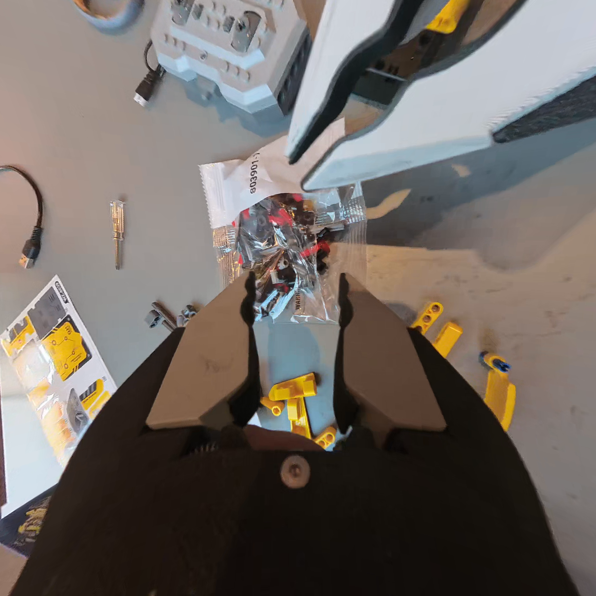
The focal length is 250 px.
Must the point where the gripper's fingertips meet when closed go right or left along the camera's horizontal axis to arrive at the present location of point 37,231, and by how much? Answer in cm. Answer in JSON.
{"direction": "left", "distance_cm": 26.2}

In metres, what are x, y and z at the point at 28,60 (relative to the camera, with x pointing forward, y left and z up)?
(0.246, 0.264, 0.233)

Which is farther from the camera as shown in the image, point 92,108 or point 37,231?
point 37,231

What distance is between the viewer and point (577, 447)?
14.0cm

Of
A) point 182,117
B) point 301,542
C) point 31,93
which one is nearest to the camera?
point 301,542

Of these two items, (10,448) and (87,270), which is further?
(10,448)

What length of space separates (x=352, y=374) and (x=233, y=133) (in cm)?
19.7

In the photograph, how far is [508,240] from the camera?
0.471ft

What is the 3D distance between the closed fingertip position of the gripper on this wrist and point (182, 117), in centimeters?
16.6

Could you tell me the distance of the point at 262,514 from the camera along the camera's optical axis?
4.4 centimetres

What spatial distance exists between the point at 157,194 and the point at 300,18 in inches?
6.14

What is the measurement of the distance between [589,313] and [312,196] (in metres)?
0.168

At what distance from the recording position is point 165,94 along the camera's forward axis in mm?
204

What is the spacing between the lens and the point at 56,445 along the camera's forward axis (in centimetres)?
27.1

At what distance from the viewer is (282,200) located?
165 millimetres

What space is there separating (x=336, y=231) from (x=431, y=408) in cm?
12.9

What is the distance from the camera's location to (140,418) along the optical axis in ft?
0.207

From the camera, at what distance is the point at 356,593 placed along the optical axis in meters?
0.037

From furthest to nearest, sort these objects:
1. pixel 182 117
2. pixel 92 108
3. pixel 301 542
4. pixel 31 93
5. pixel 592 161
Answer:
1. pixel 31 93
2. pixel 92 108
3. pixel 182 117
4. pixel 592 161
5. pixel 301 542

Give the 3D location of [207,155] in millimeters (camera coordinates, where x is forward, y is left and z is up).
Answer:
(197, 71, 112)

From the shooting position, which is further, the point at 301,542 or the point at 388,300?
the point at 388,300

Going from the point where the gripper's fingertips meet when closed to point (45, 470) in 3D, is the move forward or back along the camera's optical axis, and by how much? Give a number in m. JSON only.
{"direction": "forward", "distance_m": 0.127}

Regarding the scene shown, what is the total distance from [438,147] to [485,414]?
0.074m

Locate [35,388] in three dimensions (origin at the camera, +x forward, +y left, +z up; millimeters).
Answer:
(275, 288, -99)

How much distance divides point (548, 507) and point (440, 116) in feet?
0.708

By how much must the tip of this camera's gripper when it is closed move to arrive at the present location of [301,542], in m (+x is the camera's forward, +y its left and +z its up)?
(-0.111, -0.001, -0.055)

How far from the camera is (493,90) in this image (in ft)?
0.197
